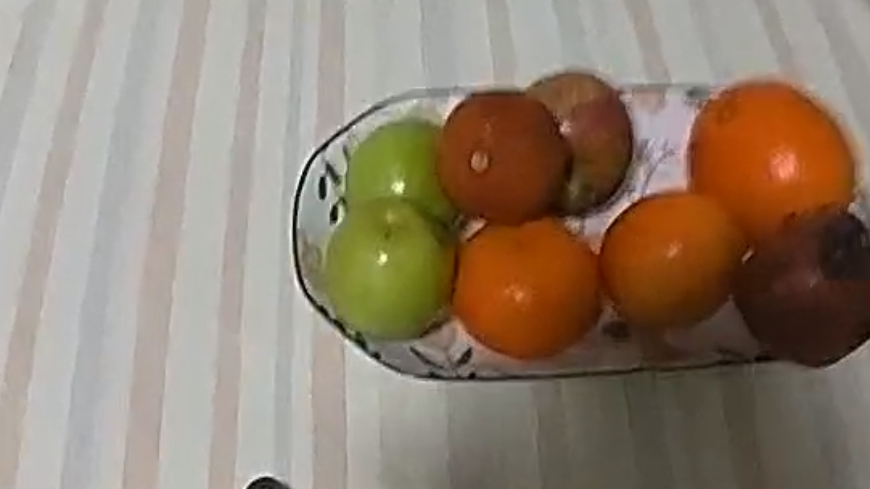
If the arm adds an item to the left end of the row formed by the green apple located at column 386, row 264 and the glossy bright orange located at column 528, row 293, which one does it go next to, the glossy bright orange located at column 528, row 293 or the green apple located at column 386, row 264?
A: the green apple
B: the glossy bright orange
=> A
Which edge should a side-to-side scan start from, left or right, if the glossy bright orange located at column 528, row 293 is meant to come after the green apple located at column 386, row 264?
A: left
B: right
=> A
